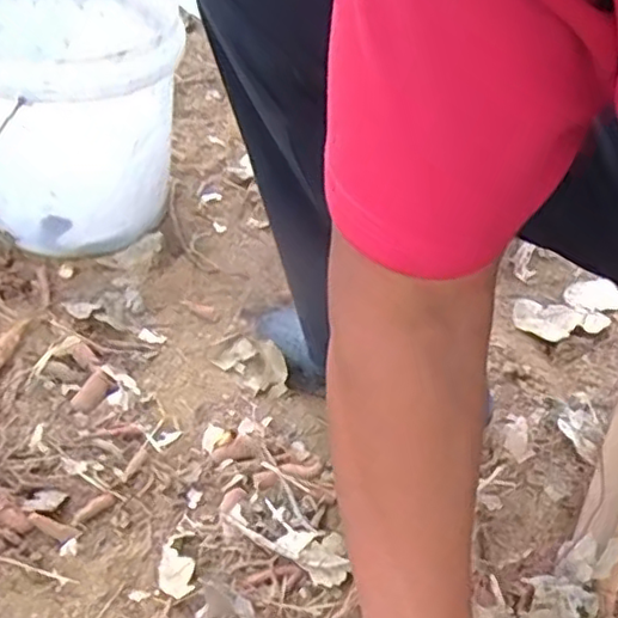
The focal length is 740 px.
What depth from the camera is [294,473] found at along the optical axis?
1.951 feet

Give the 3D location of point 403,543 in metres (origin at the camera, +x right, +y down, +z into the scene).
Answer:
(0.043, 0.106, 0.326)

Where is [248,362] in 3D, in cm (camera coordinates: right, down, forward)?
(-5.9, 5.3, 71.6)

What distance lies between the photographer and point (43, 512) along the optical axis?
0.556 metres

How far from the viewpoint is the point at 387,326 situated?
0.993 feet

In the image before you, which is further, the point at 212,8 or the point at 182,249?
the point at 182,249

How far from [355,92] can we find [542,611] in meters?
0.376

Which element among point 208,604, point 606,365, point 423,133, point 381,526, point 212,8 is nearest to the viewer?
point 423,133

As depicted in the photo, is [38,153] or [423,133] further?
[38,153]

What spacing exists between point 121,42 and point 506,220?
0.733 metres

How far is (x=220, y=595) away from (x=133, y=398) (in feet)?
0.702

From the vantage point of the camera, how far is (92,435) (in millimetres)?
626

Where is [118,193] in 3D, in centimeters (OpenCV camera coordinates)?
(-19.6, -11.7, 79.0)

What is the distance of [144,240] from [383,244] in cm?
60.0

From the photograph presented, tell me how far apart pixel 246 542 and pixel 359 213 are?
34.8cm

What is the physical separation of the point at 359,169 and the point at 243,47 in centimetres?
21.1

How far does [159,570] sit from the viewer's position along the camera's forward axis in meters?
0.539

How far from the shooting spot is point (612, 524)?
0.565 meters

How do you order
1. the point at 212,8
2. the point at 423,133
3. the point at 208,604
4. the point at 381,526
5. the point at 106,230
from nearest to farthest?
1. the point at 423,133
2. the point at 381,526
3. the point at 212,8
4. the point at 208,604
5. the point at 106,230

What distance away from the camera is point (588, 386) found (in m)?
0.717

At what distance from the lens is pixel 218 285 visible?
32.05 inches

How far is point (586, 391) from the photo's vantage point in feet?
2.340

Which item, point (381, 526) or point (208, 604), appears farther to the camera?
point (208, 604)
